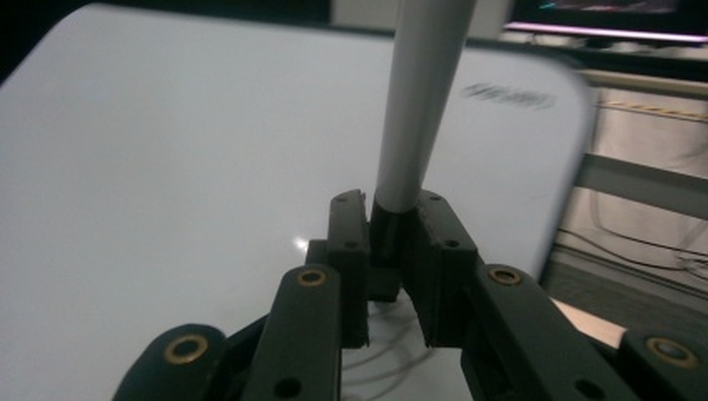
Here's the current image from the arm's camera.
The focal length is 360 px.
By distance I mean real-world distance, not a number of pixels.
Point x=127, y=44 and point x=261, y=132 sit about 149 mm from each other.
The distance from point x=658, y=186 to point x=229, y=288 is 1592 mm.
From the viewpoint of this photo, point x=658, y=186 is 1267 mm away.
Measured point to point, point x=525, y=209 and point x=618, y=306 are 1414 mm apart.
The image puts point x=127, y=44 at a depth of 243 mm.
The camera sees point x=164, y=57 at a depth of 224 mm.
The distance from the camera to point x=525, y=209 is 117 mm.
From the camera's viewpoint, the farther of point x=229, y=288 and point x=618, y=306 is point x=618, y=306.
